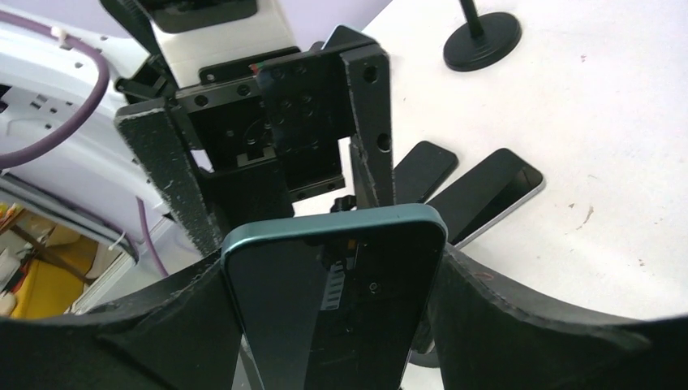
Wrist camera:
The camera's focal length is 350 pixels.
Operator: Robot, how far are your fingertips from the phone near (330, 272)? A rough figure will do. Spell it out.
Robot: four centimetres
